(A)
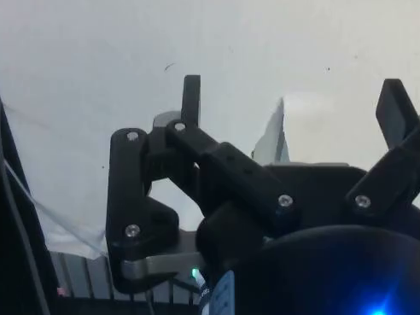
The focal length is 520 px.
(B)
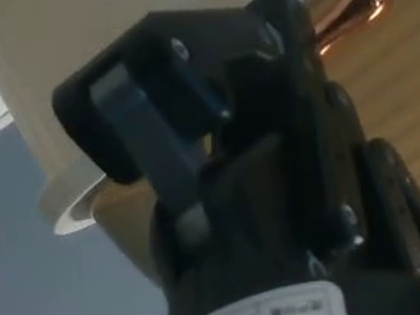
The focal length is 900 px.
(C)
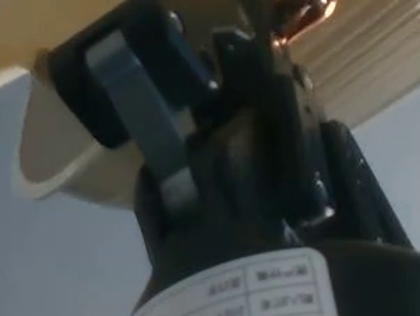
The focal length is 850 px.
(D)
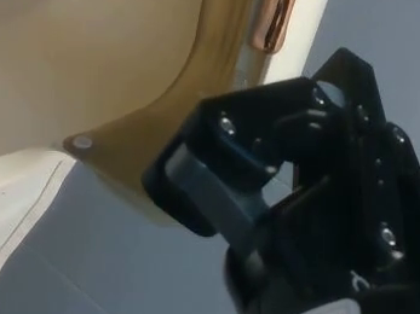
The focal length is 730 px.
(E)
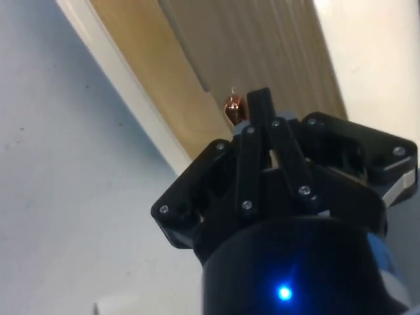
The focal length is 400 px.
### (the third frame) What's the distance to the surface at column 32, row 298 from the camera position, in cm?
129.7 centimetres

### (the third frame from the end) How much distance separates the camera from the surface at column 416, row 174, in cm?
128.7 centimetres

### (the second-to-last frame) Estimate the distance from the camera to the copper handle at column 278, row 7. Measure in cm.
33.3 centimetres

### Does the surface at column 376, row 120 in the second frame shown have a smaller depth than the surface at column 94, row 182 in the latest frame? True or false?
true

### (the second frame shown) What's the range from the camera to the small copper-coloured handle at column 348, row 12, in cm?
28.8 centimetres

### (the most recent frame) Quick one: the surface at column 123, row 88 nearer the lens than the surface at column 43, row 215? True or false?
true

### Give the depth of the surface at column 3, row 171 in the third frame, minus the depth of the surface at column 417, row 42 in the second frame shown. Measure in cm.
99.1 centimetres

